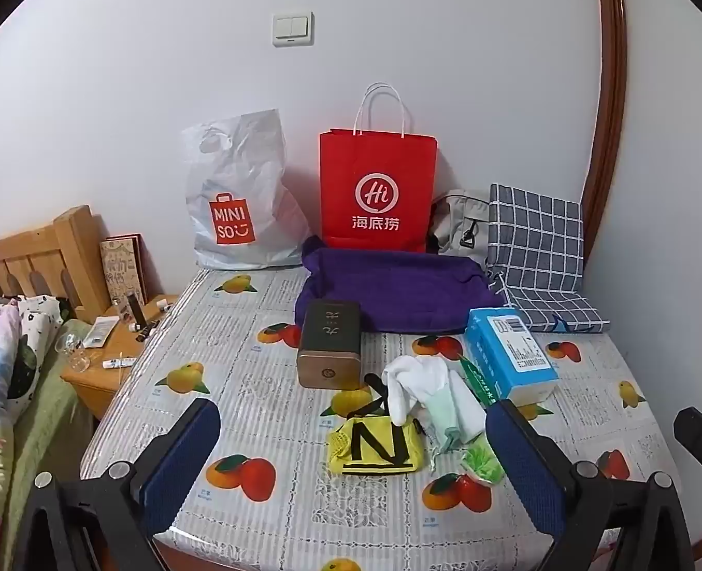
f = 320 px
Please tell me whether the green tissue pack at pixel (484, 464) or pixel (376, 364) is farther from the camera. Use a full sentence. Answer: Depth comparison of the green tissue pack at pixel (484, 464) and pixel (376, 364): the farther is pixel (376, 364).
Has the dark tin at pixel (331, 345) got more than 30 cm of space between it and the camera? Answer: yep
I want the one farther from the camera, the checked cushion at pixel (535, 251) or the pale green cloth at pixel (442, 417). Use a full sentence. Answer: Of the two, the checked cushion at pixel (535, 251) and the pale green cloth at pixel (442, 417), the farther is the checked cushion.
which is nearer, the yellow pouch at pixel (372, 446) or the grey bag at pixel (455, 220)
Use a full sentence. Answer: Weighing the yellow pouch at pixel (372, 446) against the grey bag at pixel (455, 220) for camera distance, the nearer is the yellow pouch.
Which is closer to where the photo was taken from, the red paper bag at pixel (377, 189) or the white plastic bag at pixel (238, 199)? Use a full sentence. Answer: Of the white plastic bag at pixel (238, 199) and the red paper bag at pixel (377, 189), the one nearer the lens is the white plastic bag.
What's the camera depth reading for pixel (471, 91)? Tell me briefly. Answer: Along the camera's viewing axis, pixel (471, 91) is 59.8 cm out.
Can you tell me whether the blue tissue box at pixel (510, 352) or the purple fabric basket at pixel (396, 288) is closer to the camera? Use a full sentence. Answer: Comparing how far the blue tissue box at pixel (510, 352) and the purple fabric basket at pixel (396, 288) are from the camera, the nearer is the blue tissue box.
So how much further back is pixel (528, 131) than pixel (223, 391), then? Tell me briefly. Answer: Relative to pixel (223, 391), pixel (528, 131) is further back by 24.2 cm.
